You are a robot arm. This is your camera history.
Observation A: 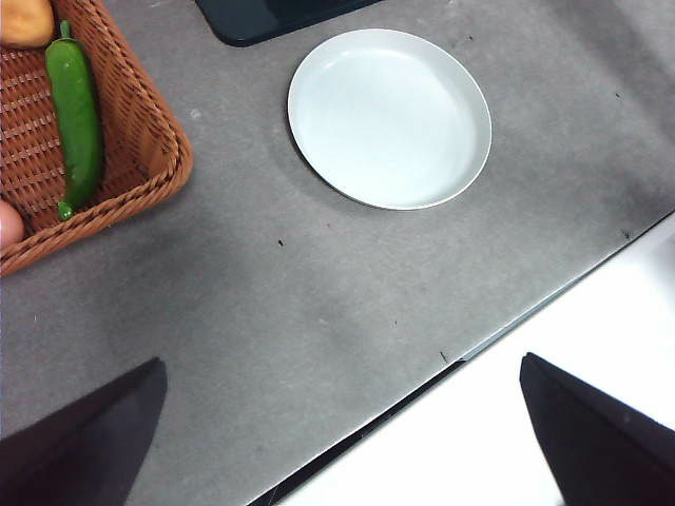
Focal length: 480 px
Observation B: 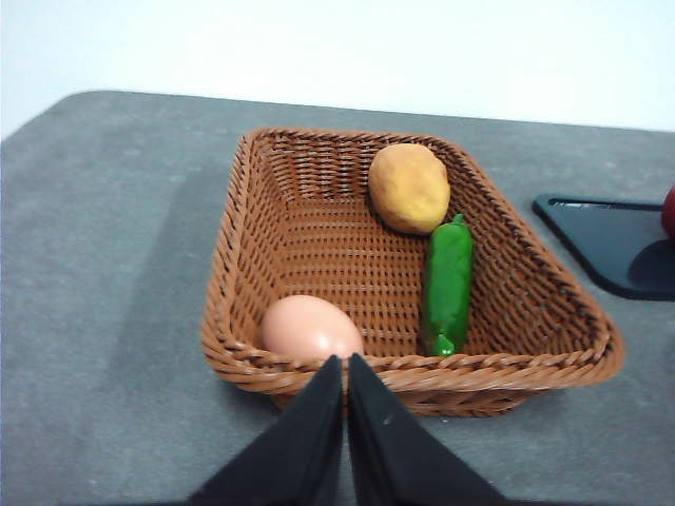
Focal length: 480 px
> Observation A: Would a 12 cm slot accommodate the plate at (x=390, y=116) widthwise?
nope
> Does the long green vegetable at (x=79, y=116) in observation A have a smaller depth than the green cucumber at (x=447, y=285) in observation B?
nope
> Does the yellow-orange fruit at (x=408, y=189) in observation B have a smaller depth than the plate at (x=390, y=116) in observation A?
yep
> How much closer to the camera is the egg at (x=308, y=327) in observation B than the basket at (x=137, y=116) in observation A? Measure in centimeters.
11.5 cm
